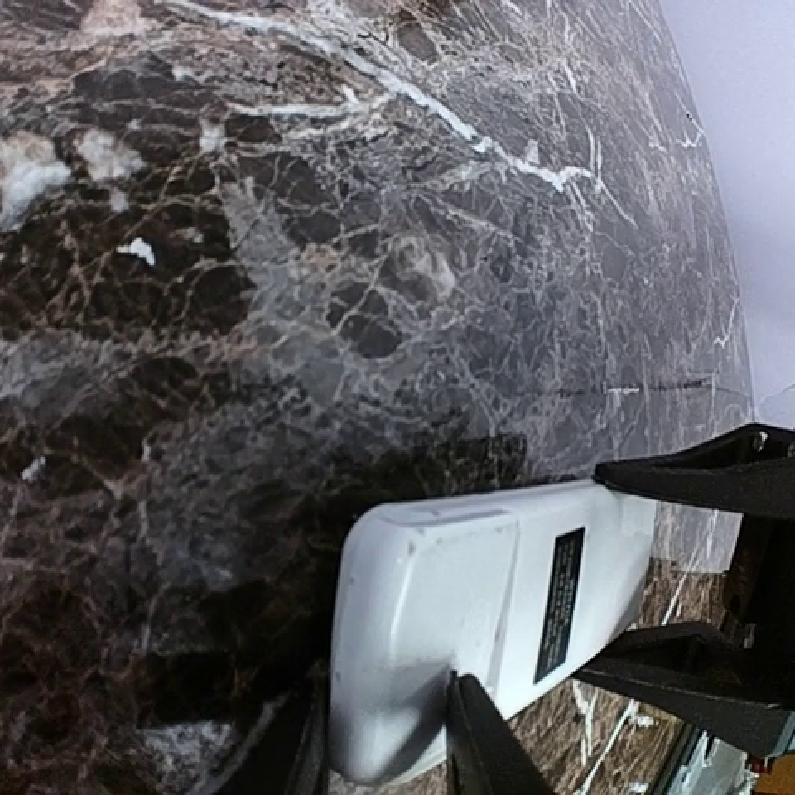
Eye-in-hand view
Distance from the jaw tips to the small black label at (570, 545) along the approach axis in m?

0.037 m

Which side of the fingers is the small black label on, and how far over in m?

right 0.043 m

